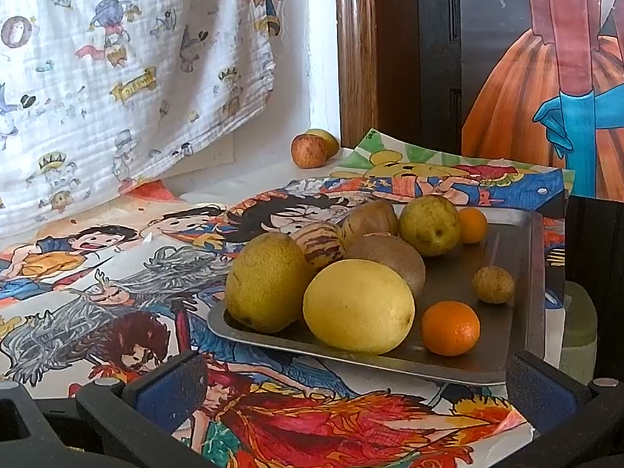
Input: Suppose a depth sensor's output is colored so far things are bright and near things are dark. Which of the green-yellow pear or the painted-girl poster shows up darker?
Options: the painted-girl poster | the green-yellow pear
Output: the green-yellow pear
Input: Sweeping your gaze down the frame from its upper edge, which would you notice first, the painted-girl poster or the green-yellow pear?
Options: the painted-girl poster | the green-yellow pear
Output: the painted-girl poster
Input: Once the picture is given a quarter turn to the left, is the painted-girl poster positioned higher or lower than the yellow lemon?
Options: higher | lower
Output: higher
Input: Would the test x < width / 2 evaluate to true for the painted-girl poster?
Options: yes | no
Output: no
